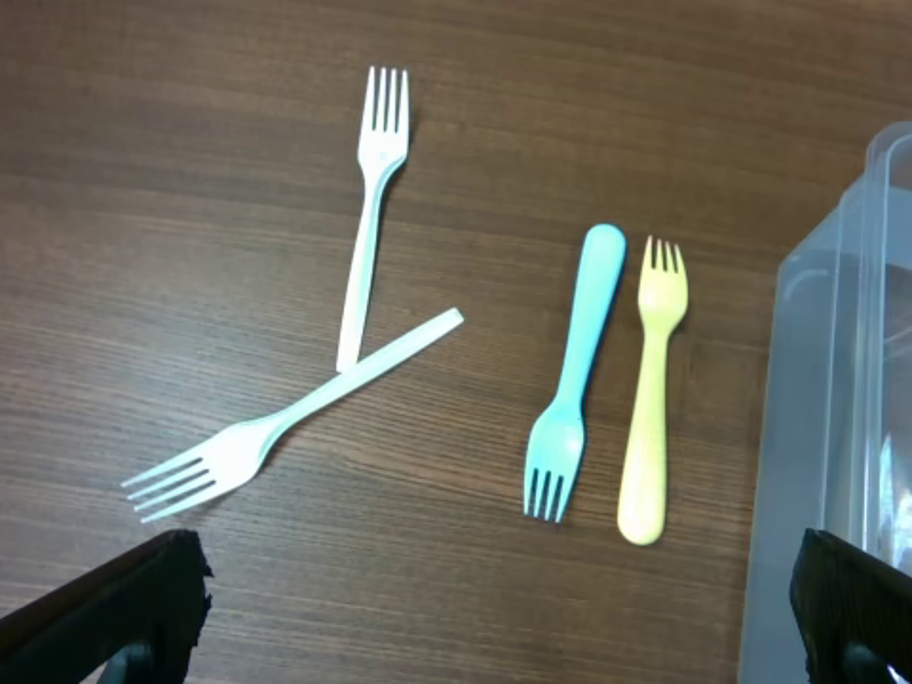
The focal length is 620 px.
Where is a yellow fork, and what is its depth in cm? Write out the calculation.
Pixel: (664, 276)
Edges: (639, 544), (668, 243)
Size in the image = sqrt((668 - 639)^2 + (544 - 243)^2) = 302 px
Actual size: about 15.8 cm
Distance from the camera = focal length * actual size / size in the image = 620 * 15.8 / 302 = 32.4 cm
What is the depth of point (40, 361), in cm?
29.1
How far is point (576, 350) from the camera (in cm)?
31.0
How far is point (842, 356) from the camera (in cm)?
23.8
